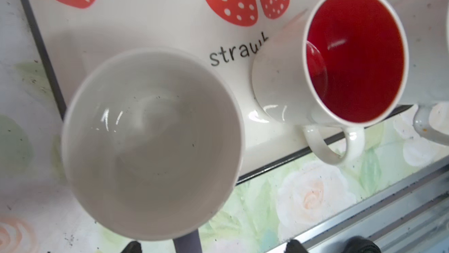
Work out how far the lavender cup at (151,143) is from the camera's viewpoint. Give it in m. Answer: about 0.193 m
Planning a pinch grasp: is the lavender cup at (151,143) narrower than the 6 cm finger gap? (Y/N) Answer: N
